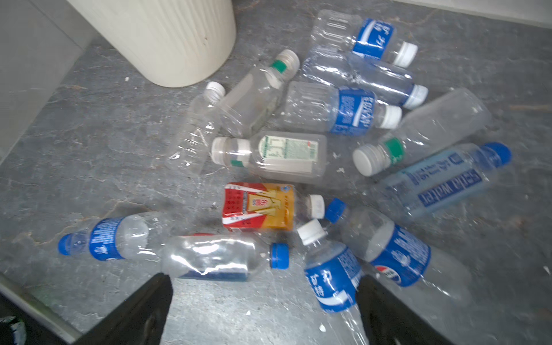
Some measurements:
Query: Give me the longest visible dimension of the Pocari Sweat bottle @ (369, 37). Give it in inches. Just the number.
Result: 6.4
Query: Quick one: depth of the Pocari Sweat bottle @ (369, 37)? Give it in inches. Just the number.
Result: 11.5
